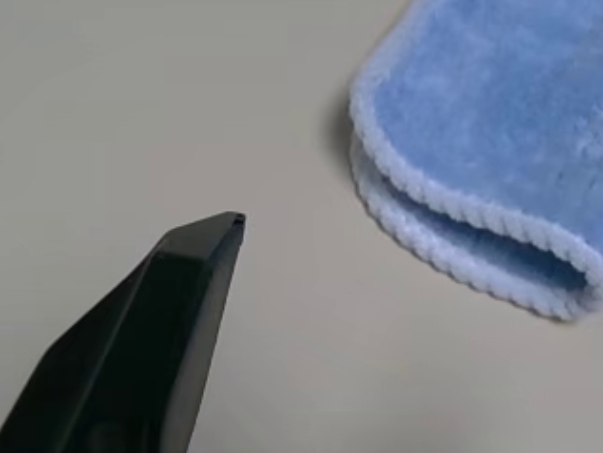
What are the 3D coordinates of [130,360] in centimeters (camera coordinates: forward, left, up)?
(8.8, 1.9, -1.5)

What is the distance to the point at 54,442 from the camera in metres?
0.08

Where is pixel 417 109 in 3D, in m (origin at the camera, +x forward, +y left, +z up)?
(0.228, -0.036, 0.036)

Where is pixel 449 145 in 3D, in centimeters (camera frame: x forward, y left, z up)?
(22.3, -4.5, 2.4)

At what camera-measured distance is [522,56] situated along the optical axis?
248mm

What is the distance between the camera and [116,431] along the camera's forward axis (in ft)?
0.27

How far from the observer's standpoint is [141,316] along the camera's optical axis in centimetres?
9.5

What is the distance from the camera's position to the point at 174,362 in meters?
0.09

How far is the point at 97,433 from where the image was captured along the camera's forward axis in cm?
8.0

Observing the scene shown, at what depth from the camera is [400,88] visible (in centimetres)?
23.0

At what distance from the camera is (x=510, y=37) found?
0.25 metres

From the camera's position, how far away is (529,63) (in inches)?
9.69
